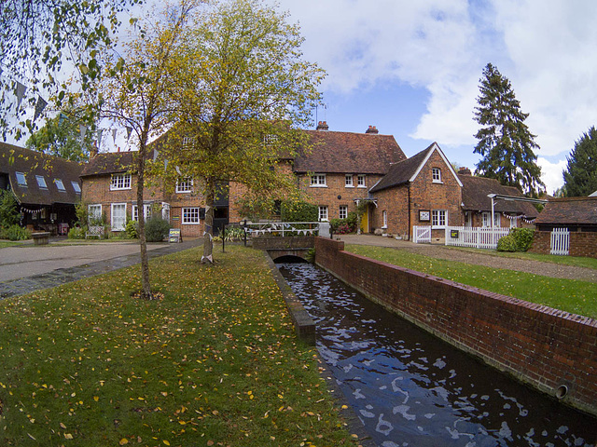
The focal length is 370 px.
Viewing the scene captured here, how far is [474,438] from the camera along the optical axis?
14.9ft

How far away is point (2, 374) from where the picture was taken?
3861 millimetres

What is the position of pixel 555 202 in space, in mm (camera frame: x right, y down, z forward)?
(13619, -1112, 19453)

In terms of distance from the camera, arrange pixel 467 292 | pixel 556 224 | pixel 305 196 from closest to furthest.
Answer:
1. pixel 467 292
2. pixel 305 196
3. pixel 556 224

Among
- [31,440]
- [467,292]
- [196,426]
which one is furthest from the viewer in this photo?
[467,292]

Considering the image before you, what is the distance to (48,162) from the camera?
6.67 meters

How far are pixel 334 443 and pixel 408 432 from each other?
153 cm

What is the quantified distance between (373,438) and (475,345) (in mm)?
3202

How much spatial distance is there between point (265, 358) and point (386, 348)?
9.61ft

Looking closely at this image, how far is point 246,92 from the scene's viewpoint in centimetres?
1211

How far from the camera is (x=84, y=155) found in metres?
47.6

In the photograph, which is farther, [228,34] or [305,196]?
[305,196]

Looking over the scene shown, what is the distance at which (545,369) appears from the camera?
208 inches

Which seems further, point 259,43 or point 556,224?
point 556,224

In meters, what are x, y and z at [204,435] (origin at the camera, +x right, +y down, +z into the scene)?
(-0.92, 2.08, 3.60)

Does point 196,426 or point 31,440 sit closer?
point 31,440

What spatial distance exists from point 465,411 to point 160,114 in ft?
26.3

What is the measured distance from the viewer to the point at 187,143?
1292 centimetres

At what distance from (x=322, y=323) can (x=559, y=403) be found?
4.98 m

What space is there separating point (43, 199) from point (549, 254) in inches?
1422

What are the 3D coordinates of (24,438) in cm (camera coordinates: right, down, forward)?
(-226, 177, 303)

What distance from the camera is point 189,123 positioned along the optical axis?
11438mm

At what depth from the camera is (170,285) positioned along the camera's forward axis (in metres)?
9.55
